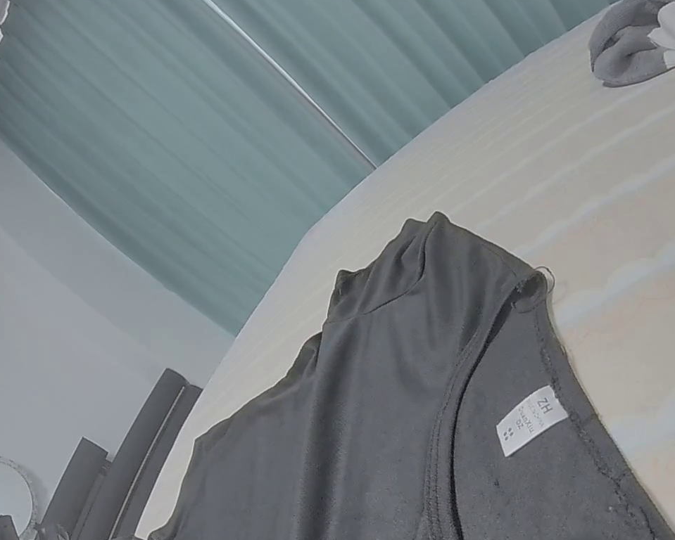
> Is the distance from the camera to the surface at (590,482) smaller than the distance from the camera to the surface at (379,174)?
Yep
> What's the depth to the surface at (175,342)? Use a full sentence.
From the viewpoint of this photo, the surface at (175,342) is 249 centimetres away.
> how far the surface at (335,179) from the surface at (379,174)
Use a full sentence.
The distance separating the surface at (335,179) and the surface at (379,174) is roughly 64 centimetres.
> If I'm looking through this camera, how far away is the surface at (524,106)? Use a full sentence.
The surface at (524,106) lies at roughly 51 centimetres from the camera.
